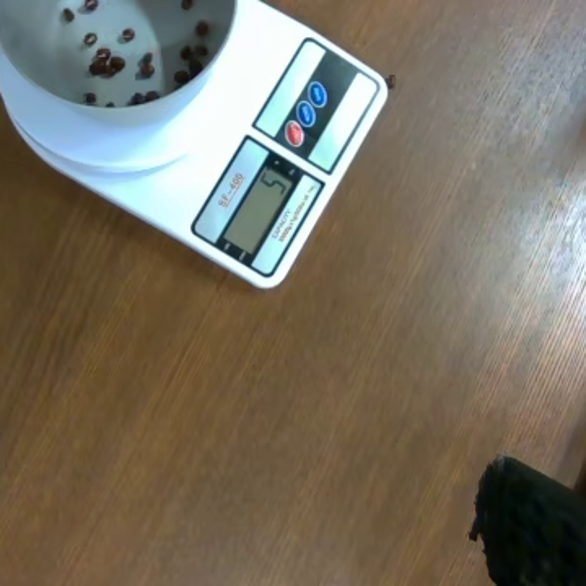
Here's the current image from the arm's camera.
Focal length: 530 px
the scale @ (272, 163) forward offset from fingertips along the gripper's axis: 9.7 in
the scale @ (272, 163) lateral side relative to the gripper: right
